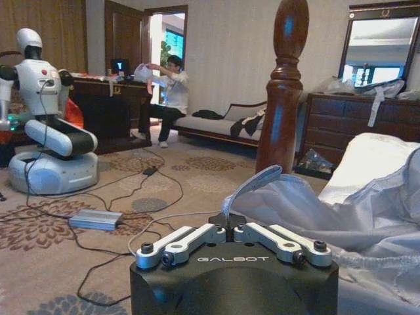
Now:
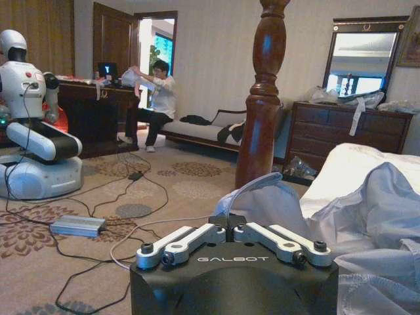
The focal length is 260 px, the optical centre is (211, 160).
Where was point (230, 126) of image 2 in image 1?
[243, 120]
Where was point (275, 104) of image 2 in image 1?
[298, 89]
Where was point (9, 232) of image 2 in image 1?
[30, 226]
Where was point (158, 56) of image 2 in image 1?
[169, 51]
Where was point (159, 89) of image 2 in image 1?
[172, 84]
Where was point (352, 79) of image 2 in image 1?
[368, 69]
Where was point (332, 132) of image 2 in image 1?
[349, 124]
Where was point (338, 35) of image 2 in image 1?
[354, 22]
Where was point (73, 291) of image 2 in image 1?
[94, 283]
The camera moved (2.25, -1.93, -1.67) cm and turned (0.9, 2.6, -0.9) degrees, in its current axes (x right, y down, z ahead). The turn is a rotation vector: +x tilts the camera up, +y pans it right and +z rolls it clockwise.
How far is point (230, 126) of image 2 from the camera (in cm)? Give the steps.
Same point in image 1: (243, 120)
Lens distortion: small
With the camera's turn undone = (243, 120) rotated by (-0.9, -2.6, 0.9) degrees = (232, 125)
Shift in x = 232 - 230 = 2 px, too small to triangulate
Estimated depth ≈ 333.5 cm
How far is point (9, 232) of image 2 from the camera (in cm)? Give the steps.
Same point in image 1: (30, 226)
Lens distortion: small
With the camera's turn undone = (30, 226) rotated by (-0.9, -2.6, 0.9) degrees = (10, 230)
Shift in y = 230 - 232 = -2 px, too small to triangulate
Estimated depth ≈ 136.5 cm
